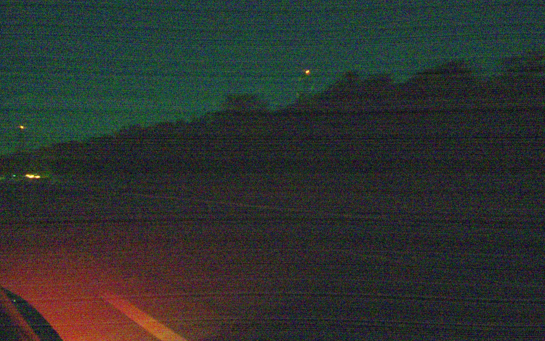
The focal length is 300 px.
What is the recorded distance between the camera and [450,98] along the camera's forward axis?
3215 cm

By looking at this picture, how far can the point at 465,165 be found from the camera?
107 ft

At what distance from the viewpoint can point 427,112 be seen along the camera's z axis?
33.8m

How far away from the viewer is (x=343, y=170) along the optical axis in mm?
40653

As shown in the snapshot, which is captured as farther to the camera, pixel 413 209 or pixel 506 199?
pixel 413 209

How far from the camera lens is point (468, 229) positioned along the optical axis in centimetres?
681

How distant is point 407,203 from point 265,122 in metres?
49.2

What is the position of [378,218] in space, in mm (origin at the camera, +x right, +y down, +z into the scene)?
(2983, 1305, 8442)

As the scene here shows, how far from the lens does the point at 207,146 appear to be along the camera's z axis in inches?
2164

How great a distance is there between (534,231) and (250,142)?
4438 cm

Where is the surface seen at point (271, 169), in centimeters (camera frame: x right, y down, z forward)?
(-18, -16, 4654)

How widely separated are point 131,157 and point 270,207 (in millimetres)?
75786

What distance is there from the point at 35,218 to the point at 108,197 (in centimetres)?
746

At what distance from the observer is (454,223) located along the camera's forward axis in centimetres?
754

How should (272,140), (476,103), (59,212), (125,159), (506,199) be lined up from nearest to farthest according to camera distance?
(506,199) → (59,212) → (476,103) → (272,140) → (125,159)

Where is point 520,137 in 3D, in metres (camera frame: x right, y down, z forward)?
(24.85, -3.19, 30.07)

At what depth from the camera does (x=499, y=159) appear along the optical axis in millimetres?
30784

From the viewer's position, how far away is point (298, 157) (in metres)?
43.4

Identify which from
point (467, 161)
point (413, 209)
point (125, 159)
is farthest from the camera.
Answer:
point (125, 159)

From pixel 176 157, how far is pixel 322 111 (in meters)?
32.2

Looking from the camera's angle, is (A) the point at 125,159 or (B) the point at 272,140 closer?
(B) the point at 272,140

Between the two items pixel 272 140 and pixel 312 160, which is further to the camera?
pixel 272 140

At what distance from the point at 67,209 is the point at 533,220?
582 inches
